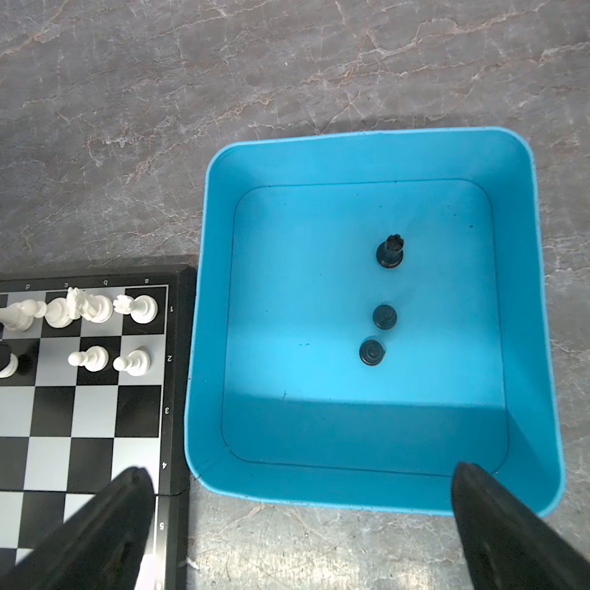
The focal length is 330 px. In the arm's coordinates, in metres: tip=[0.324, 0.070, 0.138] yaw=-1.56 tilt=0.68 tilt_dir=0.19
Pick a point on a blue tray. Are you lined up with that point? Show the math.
Blue tray: at (349, 148)
Where the gripper would land, going straight down: (325, 415)
Gap right in the image: about 0.021 m
Gap up in the image: about 0.150 m
Image right, in the arm's axes = (cos(yaw), sin(yaw)) = (cos(-1.56), sin(-1.56)) = (0.011, -1.000)
Image up, in the arm's axes = (-sin(yaw), cos(yaw)) = (1.000, 0.011)
Move = gap right * image right + gap up * image up = 0.021 * (0.011, -1.000) + 0.150 * (1.000, 0.011) = (0.150, -0.019) m
Goal = tip + move = (0.324, 0.070) + (0.150, -0.019) = (0.474, 0.051) m
Length of the move = sqrt(0.150^2 + (-0.019)^2) = 0.151 m
Lined up (within 0.02 m)? 0.151 >= 0.02, so no
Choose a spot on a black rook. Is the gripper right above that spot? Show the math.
Black rook: at (391, 252)
Where the gripper would land, going straight down: (325, 415)
Gap right in the image: about 0.045 m
Gap up in the image: about 0.095 m
Image right, in the arm's axes = (cos(yaw), sin(yaw)) = (cos(-1.56), sin(-1.56)) = (0.011, -1.000)
Image up, in the arm's axes = (-sin(yaw), cos(yaw)) = (1.000, 0.011)
Move = gap right * image right + gap up * image up = 0.045 * (0.011, -1.000) + 0.095 * (1.000, 0.011) = (0.095, -0.044) m
Goal = tip + move = (0.324, 0.070) + (0.095, -0.044) = (0.419, 0.026) m
Length of the move = sqrt(0.095^2 + (-0.044)^2) = 0.105 m
Lined up (within 0.02 m)? 0.105 >= 0.02, so no
